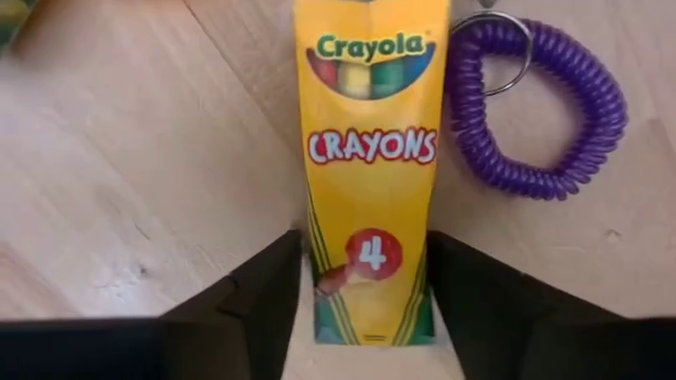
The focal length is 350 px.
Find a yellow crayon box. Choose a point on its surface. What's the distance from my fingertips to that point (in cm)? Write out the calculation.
Where the fingertips would meet: at (369, 247), depth ≈ 10.9 cm
Yellow crayon box: at (369, 168), depth ≈ 8.4 cm
Forward = object depth - fingertip depth = 8.4 - 10.9 = -2.5 cm
Right of the fingertips ≈ -0.3 cm
Down from the fingertips ≈ -2.4 cm
Distance = √(forward² + right² + down²) = √((-2.5)² + (-0.3)² + (-2.4)²) = 3.5 cm
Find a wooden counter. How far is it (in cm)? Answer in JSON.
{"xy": [138, 137], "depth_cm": 9.8}
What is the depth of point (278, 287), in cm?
7.5
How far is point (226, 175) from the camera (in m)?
0.101
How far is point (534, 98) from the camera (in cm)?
9.5
